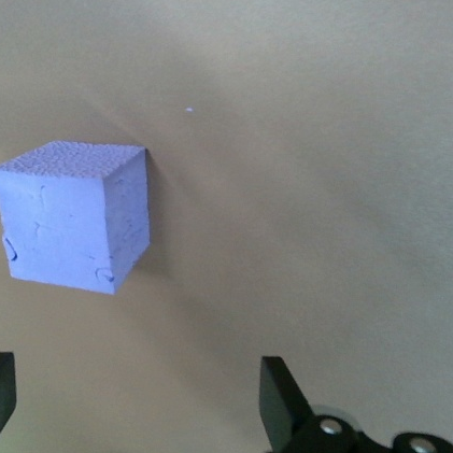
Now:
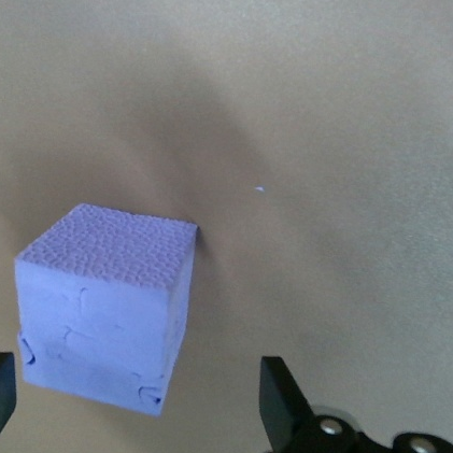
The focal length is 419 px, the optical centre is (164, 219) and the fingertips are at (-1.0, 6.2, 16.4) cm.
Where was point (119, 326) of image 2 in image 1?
[72, 215]
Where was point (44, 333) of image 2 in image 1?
[20, 230]
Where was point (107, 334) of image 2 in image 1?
[64, 223]
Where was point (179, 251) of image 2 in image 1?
[121, 160]
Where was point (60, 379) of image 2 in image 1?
[37, 270]
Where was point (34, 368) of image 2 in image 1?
[17, 263]
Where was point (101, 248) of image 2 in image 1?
[60, 161]
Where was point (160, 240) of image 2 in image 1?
[110, 156]
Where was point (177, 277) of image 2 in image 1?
[115, 175]
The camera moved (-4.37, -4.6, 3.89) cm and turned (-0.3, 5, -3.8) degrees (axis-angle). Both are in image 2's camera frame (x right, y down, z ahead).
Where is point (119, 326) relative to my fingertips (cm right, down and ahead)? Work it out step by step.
Match in image 1: (72, 215)
Lens distortion: small
With the camera's turn undone = (72, 215) rotated by (0.3, -5, 3.8) degrees = (33, 205)
Parallax in y = 205 − 326 = -121 px
Pixels from centre = 205 − 219 = -14 px
Depth = (focal length × move down − pixels from centre × move ahead) / parallax = (419 × (-4.6) − (-14) × 3.89) / (-121) = (-1927.4 − (-54.46)) / (-121) = -1872.94 / (-121) = 15.5 cm
Right of the camera = (x − centre x) × depth / focal length = (119 − 164) × 15.5 / 419 = -1.7 cm
Down from the camera = (y − centre y) × depth / focal length = (326 − 219) × 15.5 / 419 = 4.0 cm
From the fingertips = (right, down, depth) − fingertips = (-1.7, 4.0, 15.5) − (-1.0, 6.2, 16.4) = (-0.7, -2.2, -0.9) cm
Between the fingers? no
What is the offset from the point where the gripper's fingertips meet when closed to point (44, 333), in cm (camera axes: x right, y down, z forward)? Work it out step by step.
Match in image 1: (20, 230)
Lens distortion: small
With the camera's turn undone = (20, 230) rotated by (0.3, -5, 3.8) degrees = (-23, 217)
Parallax in y = 217 − 333 = -116 px
Pixels from centre = 217 − 219 = -2 px
Depth = (focal length × move down − pixels from centre × move ahead) / parallax = (419 × (-4.6) − (-2) × 3.89) / (-116) = (-1927.4 − (-7.78)) / (-116) = -1919.62 / (-116) = 16.5 cm
Right of the camera = (x − centre x) × depth / focal length = (44 − 164) × 16.5 / 419 = -4.7 cm
Down from the camera = (y − centre y) × depth / focal length = (333 − 219) × 16.5 / 419 = 4.5 cm
From the fingertips = (right, down, depth) − fingertips = (-4.7, 4.5, 16.5) − (-1.0, 6.2, 16.4) = (-3.7, -1.7, 0.1) cm
Between the fingers? maybe
